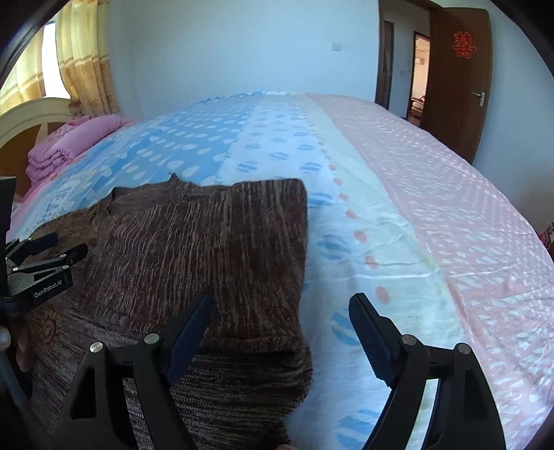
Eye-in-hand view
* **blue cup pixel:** Not visible.
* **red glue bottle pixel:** Not in view.
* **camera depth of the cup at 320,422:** Not in the image.
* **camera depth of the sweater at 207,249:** 16.9 centimetres.
